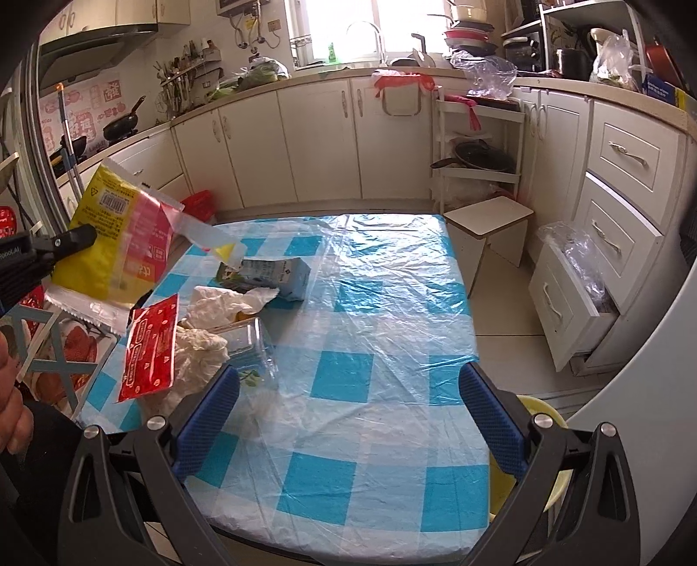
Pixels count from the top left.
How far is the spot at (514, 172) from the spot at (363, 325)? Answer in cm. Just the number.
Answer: 108.0
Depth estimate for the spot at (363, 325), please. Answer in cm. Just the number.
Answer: 29.8
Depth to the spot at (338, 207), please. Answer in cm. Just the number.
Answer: 144.9
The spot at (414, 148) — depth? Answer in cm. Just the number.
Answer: 113.1
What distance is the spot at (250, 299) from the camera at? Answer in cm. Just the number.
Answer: 29.4
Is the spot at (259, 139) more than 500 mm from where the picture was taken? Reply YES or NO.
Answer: YES
